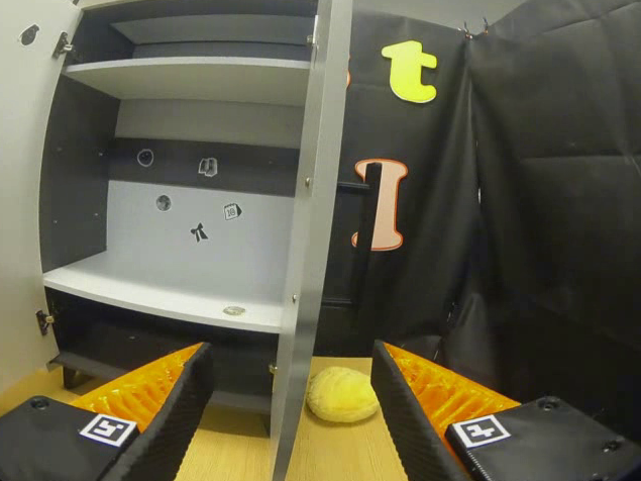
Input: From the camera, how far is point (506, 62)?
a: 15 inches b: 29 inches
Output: b
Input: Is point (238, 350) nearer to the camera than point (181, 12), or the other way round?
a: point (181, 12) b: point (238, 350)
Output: a
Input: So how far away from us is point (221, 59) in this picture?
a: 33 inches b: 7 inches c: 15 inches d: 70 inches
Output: c
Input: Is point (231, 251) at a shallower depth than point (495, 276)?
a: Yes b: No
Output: a
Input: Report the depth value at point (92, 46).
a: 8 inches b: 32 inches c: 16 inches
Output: c
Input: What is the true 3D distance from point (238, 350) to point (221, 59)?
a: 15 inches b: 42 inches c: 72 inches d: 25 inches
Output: d
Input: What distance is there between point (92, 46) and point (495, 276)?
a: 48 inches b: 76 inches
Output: a
